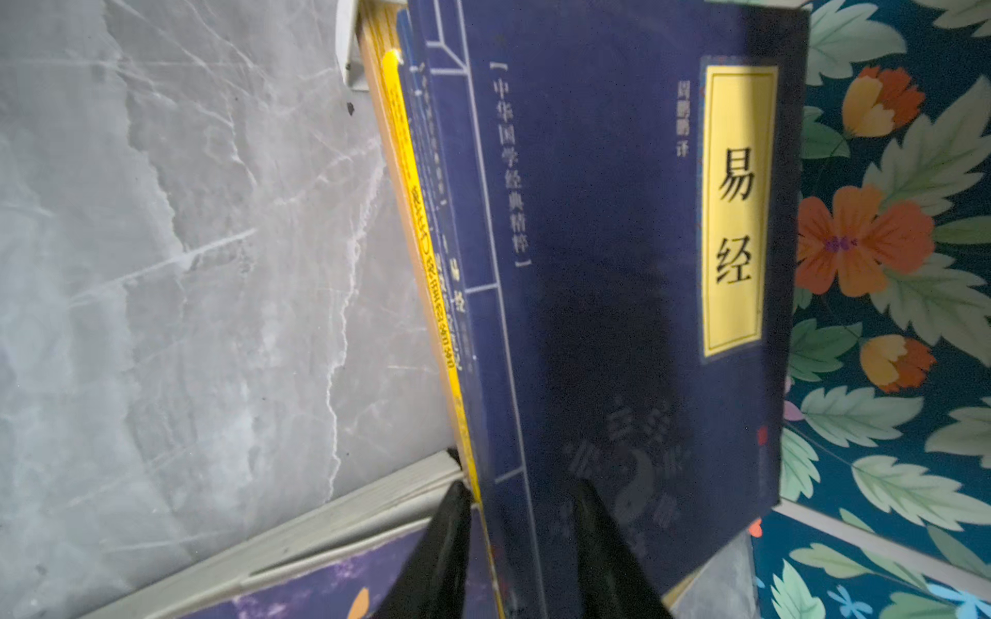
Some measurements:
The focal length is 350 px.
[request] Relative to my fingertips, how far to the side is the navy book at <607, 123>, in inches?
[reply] 1 inch right
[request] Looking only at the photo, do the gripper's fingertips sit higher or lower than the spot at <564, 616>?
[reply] higher
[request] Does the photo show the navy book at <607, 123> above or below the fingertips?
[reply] above
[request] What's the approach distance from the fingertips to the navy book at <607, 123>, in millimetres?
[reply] 47 millimetres
